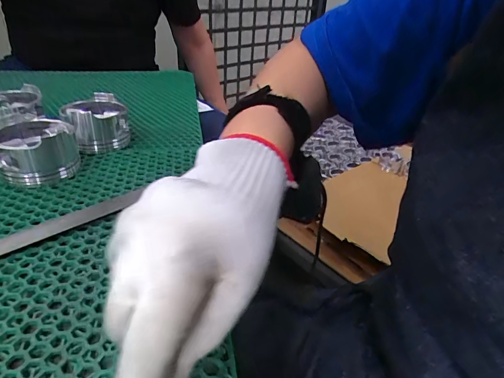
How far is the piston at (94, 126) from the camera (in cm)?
44.7
